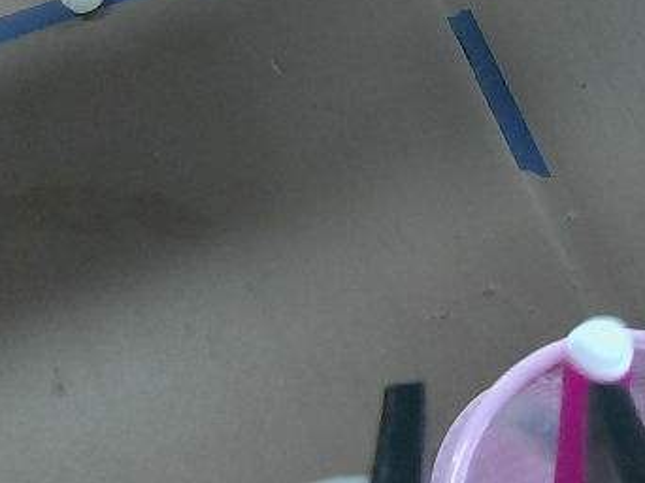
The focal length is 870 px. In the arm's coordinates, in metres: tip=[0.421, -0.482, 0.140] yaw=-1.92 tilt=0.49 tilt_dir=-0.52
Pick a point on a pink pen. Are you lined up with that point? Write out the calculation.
Pink pen: pixel (598, 349)
Spot straight below the gripper: (472, 453)
Offset right in the image ~ 0.023 m
Offset up in the image ~ 0.020 m
Image right, in the arm's axes = (cos(yaw), sin(yaw)) = (cos(-1.92), sin(-1.92)) = (-0.342, -0.940)
Image up, in the arm's axes = (-sin(yaw), cos(yaw)) = (0.940, -0.342)
Move = offset right * image right + offset up * image up = 0.023 * (-0.342, -0.940) + 0.020 * (0.940, -0.342) = (0.011, -0.028) m
Target = tip + move = (0.421, -0.482) + (0.011, -0.028) = (0.432, -0.510) m
Distance to move = sqrt(0.011**2 + (-0.028)**2) = 0.030 m
Lined up (within 0.02 m)? 0.030 >= 0.02, so no
